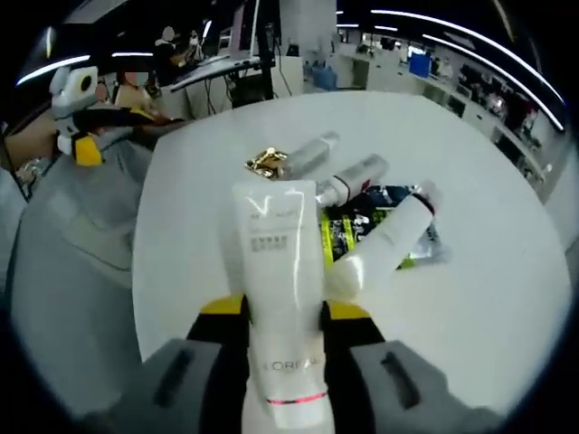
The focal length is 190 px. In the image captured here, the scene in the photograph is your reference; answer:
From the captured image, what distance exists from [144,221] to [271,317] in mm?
246

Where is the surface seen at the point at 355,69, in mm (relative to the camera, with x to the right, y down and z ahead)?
(1259, -2748, 2597)

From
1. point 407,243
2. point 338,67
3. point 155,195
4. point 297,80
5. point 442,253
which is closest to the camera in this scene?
point 407,243

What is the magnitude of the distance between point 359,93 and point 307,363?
731 mm

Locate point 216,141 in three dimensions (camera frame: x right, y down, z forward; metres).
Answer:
(-0.143, -0.150, 0.343)

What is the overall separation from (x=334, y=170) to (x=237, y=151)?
0.169 meters

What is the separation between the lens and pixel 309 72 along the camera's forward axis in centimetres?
296.6

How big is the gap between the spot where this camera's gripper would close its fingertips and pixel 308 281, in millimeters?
25

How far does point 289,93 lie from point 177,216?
2.078 meters

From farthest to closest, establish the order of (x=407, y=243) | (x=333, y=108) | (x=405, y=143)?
(x=333, y=108), (x=405, y=143), (x=407, y=243)

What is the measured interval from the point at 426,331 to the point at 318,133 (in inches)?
13.81

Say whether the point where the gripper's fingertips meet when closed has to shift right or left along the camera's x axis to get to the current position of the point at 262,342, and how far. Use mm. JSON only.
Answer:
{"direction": "left", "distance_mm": 26}

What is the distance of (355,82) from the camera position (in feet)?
9.306

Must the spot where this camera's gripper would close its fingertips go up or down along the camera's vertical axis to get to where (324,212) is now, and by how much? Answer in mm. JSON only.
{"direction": "up", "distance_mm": 60}

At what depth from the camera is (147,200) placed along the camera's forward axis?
0.829 feet

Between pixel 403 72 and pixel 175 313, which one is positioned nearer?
pixel 175 313

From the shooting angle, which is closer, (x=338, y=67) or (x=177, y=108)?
(x=177, y=108)

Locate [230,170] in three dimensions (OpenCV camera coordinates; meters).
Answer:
(-0.088, -0.070, 0.277)

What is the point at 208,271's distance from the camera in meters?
0.177

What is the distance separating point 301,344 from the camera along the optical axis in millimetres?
93

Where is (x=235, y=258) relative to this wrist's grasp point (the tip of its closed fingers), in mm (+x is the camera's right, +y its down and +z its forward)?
(-64, -12, 58)

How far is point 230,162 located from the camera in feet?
0.953

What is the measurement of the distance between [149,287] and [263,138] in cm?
30.2

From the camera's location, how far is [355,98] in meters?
0.495

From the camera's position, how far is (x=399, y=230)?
0.146 meters

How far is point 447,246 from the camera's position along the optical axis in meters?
0.170

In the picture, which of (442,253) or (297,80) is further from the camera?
(297,80)
